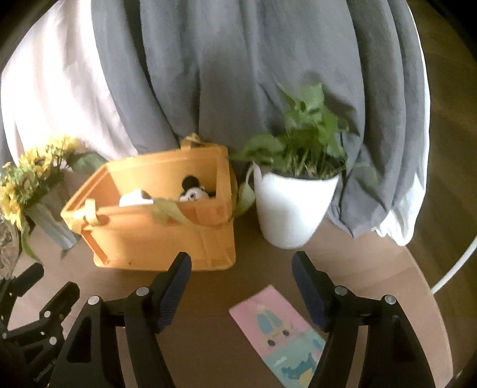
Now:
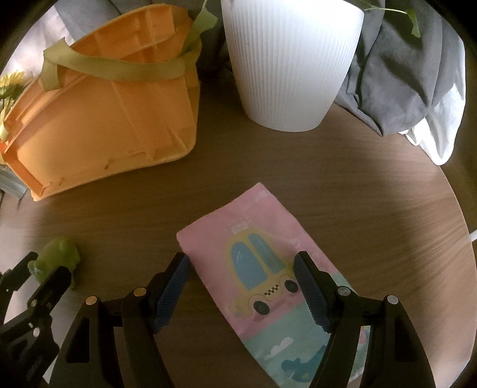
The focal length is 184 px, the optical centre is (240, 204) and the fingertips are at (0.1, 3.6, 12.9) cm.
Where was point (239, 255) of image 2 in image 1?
[260, 320]
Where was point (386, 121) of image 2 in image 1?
[355, 229]
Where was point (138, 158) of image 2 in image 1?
[200, 263]
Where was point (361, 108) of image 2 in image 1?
[341, 219]
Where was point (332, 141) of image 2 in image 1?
[319, 248]
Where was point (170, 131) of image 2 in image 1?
[223, 252]
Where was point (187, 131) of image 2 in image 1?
[231, 251]
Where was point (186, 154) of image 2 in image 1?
[231, 266]
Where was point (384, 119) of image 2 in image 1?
[354, 228]
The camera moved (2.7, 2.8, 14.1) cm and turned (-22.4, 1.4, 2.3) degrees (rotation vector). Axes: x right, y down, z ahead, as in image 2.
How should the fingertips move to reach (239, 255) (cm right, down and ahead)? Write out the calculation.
Same point in image 1: (260, 320)
Lens distortion: too large to triangulate
Depth ≈ 11.6 cm
Right of the camera = (x - centre x) × depth / focal length = (239 - 240) × 11.6 / 184 = -0.1 cm
Down from the camera = (y - centre y) × depth / focal length = (255 - 204) × 11.6 / 184 = 3.2 cm
Offset = (right, down, depth) - fingertips = (-0.1, 3.2, 11.6) - (0.1, 3.6, 12.9) = (-0.2, -0.4, -1.3) cm
If I closed now, would that point be between the fingertips? yes
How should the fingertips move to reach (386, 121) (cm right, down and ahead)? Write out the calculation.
Same point in image 1: (355, 229)
Lens distortion: too large to triangulate
Depth ≈ 17.7 cm
Right of the camera ≈ 20.4 cm
Down from the camera ≈ -11.6 cm
Offset = (right, down, depth) - fingertips = (20.4, -11.6, 17.7) - (0.1, 3.6, 12.9) = (20.3, -15.2, 4.8) cm
If I closed now, would that point be between the fingertips? no
